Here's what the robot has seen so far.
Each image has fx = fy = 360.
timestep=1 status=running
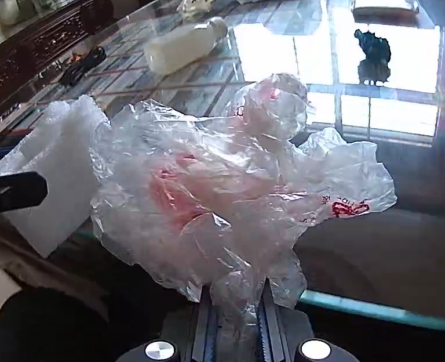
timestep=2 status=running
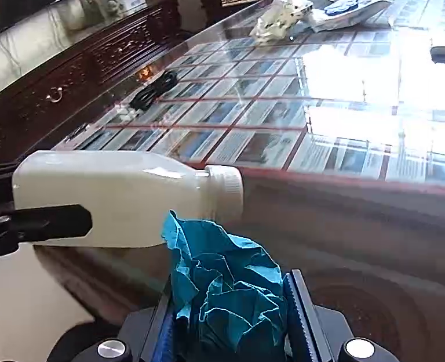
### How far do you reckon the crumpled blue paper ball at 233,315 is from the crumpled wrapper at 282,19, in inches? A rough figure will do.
30 in

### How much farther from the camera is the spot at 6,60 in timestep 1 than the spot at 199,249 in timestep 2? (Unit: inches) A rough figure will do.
55 in

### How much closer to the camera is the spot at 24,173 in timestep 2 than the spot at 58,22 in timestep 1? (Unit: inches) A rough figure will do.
63 in

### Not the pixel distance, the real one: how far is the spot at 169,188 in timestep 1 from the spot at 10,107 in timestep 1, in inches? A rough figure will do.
26 in

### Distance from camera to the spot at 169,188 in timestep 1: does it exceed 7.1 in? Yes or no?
no

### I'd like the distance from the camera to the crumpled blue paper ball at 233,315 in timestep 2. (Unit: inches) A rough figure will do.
4 in

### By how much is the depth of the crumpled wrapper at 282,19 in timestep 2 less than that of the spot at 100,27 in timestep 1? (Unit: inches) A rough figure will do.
52 in

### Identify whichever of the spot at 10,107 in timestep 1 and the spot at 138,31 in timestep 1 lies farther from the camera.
the spot at 138,31 in timestep 1

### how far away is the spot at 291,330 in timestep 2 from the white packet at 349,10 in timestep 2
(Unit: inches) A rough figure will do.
31 in

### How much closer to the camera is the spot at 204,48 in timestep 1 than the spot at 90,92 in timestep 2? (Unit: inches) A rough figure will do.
50 in

